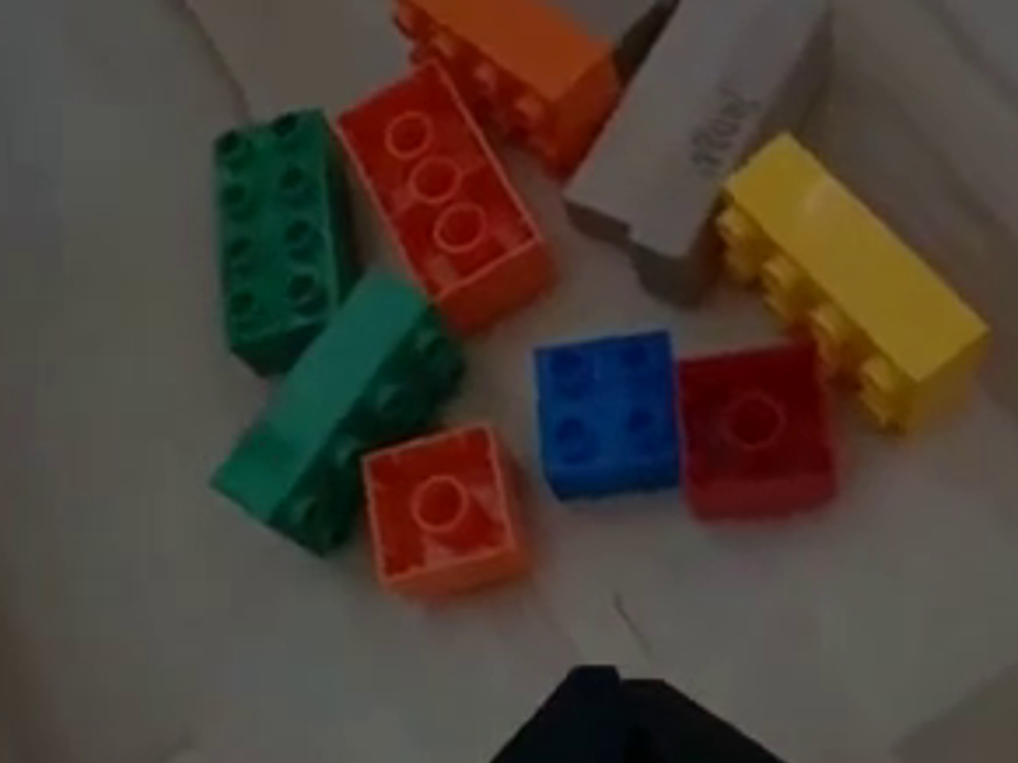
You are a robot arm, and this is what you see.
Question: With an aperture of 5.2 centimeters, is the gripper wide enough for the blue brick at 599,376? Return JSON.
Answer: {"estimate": true}

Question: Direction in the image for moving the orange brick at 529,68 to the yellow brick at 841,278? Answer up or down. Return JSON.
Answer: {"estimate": "down"}

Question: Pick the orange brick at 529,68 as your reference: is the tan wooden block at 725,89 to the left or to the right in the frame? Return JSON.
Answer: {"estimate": "right"}

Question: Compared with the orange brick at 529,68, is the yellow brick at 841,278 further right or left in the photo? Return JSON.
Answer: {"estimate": "right"}

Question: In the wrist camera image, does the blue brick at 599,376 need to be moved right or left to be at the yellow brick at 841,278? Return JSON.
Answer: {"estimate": "right"}

